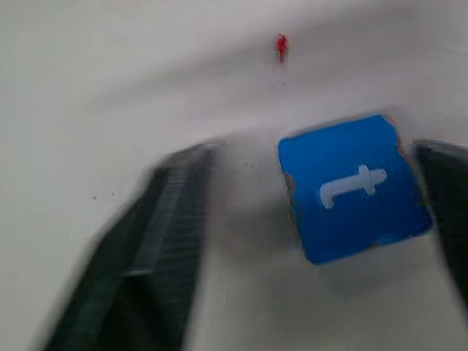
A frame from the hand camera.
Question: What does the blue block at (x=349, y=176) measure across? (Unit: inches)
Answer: 1.3 in wide.

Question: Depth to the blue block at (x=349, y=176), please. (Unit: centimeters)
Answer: 9.9 cm.

